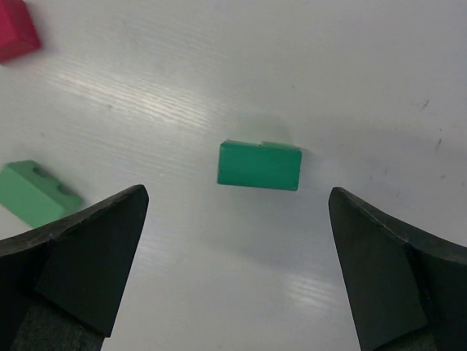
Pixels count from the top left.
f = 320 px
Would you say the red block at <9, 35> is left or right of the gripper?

Left.

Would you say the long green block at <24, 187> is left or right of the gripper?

Left.

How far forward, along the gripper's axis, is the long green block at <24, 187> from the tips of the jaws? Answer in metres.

0.055 metres.

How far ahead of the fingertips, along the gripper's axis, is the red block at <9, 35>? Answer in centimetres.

13.7 centimetres.

